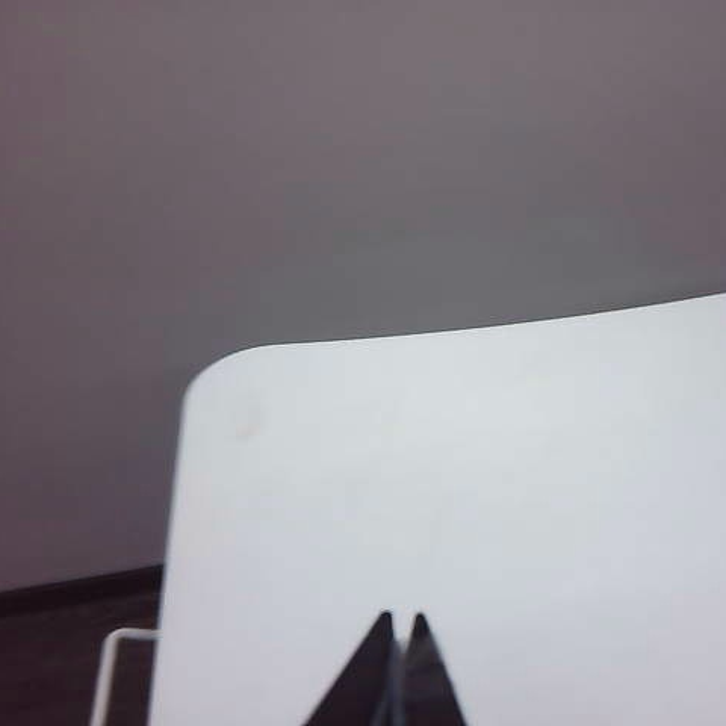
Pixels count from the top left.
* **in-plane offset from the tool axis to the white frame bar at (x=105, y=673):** 16.6 centimetres to the left, then 21.2 centimetres down
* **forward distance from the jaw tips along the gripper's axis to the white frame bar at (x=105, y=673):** 15.2 centimetres
